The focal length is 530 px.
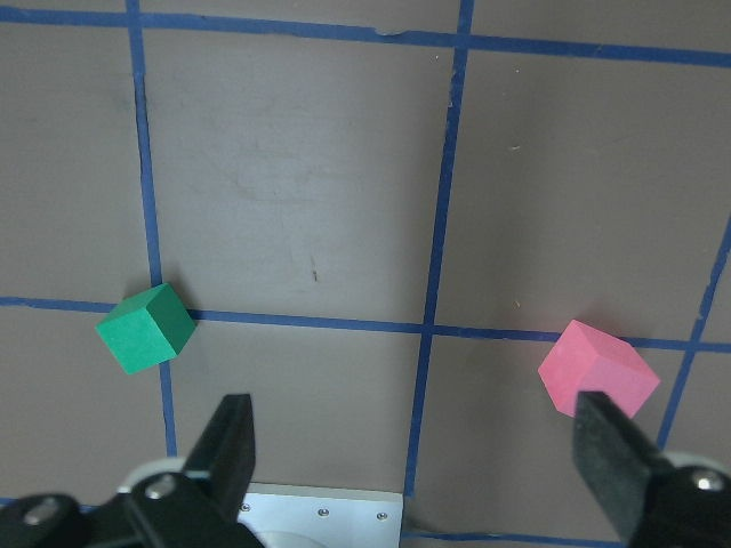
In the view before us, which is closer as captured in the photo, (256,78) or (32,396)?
(256,78)

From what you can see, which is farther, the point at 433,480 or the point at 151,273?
the point at 433,480

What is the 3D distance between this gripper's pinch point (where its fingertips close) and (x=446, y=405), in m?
0.367

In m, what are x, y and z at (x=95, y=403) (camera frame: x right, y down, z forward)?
(-0.270, 0.127, 0.516)

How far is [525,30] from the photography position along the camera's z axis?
0.385 metres

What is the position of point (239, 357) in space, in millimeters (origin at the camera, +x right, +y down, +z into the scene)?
(-125, 79, 494)

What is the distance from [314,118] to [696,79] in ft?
0.940

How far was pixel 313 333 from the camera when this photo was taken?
1.586 feet

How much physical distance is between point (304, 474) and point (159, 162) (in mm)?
333

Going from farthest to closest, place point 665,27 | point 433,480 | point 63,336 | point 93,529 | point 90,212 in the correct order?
point 433,480 > point 63,336 > point 90,212 > point 665,27 > point 93,529

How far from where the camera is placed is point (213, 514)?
0.089 m

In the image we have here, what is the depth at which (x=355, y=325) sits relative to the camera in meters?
0.480

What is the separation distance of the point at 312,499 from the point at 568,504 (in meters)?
0.266

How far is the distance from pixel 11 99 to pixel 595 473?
46.9cm

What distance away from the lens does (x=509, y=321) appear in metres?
0.475

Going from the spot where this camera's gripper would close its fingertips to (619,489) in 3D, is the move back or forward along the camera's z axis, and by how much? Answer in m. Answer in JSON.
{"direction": "back", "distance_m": 0.042}

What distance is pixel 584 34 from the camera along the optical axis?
385mm

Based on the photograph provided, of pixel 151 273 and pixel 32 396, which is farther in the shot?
pixel 32 396

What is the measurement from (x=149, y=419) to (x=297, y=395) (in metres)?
0.150

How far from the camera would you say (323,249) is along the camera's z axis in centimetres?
45.2

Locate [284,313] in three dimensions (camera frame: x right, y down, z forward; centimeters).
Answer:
(-8.0, 3.7, 47.6)

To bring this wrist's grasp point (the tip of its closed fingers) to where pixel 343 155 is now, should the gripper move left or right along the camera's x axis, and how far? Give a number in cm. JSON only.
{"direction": "left", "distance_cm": 3.6}

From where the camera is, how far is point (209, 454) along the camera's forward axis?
113mm

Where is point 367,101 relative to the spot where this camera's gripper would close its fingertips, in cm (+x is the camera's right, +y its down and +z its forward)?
(-1.7, -16.9, 24.6)

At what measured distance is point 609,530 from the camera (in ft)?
1.870

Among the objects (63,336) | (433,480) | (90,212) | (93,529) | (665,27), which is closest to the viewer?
(93,529)

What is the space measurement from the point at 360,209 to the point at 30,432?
0.403 metres
